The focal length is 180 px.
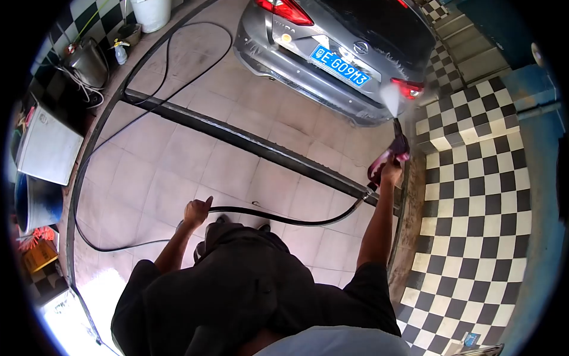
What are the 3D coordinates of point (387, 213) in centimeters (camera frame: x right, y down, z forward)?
(27.8, 9.5, 43.8)

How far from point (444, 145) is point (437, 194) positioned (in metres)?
0.744

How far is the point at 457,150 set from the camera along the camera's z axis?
1777mm

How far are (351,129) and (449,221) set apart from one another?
6.494 ft

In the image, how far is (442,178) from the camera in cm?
199.7

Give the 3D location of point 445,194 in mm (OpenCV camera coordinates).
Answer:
(2352, 237, 1921)

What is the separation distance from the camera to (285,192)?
4.951 feet

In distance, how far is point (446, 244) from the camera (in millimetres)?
1671

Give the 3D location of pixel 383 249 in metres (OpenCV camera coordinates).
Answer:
(0.250, 0.181, 0.390)

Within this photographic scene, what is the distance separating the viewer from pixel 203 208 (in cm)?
47.9

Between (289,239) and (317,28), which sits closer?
(317,28)

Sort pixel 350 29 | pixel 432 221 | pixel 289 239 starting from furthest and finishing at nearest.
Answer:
pixel 432 221, pixel 289 239, pixel 350 29

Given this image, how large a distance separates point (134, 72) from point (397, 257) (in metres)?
3.620

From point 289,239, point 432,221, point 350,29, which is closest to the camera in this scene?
point 350,29

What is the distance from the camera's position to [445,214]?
182.9 centimetres

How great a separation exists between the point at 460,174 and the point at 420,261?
140.8cm

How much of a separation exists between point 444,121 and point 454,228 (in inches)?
61.22

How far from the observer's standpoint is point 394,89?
950mm

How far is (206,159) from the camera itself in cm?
130.6

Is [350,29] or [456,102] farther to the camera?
[456,102]

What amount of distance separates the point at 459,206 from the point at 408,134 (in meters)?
1.342

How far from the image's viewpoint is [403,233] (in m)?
1.966
